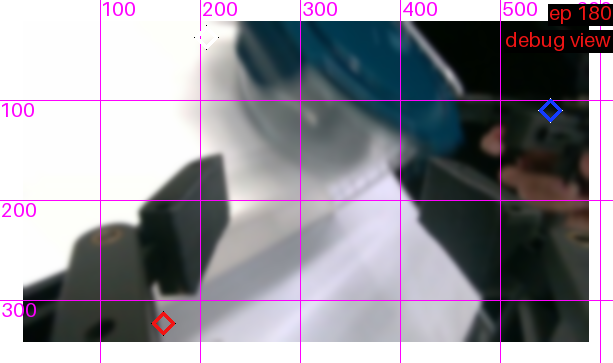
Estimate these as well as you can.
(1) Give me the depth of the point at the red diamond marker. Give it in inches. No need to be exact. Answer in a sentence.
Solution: The distance between the lens and the point at the red diamond marker is 11 in.
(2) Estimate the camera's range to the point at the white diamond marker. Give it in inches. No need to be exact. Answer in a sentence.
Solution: The point at the white diamond marker sits 20 in from the camera.
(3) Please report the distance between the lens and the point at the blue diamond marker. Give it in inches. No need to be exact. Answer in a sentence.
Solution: In this image, the depth of the point at the blue diamond marker is roughly 9 in.
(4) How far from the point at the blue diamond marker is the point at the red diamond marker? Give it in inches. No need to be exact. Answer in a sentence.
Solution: A straight line from the point at the red diamond marker to the point at the blue diamond marker would be 15 in long.
